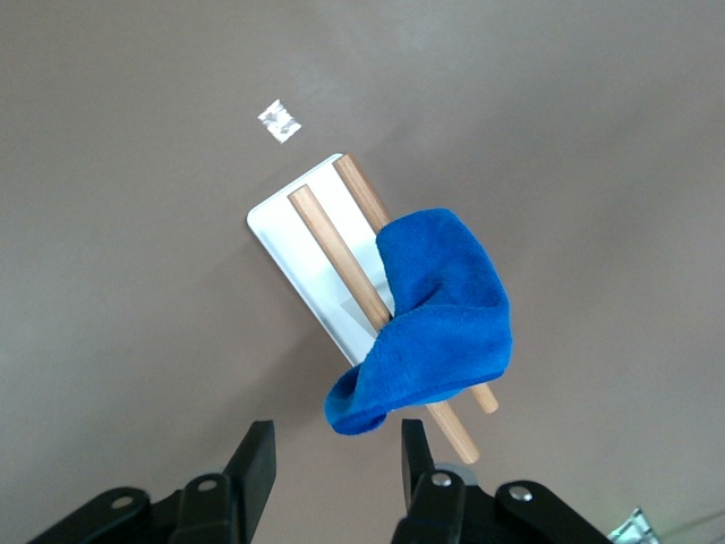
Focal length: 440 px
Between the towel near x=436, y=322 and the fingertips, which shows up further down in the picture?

The fingertips

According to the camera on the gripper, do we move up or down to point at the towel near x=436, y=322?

Up

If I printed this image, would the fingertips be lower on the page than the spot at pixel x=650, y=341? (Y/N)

Y

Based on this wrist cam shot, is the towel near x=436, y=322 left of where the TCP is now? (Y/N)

N

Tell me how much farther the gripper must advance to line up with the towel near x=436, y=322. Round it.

9 cm

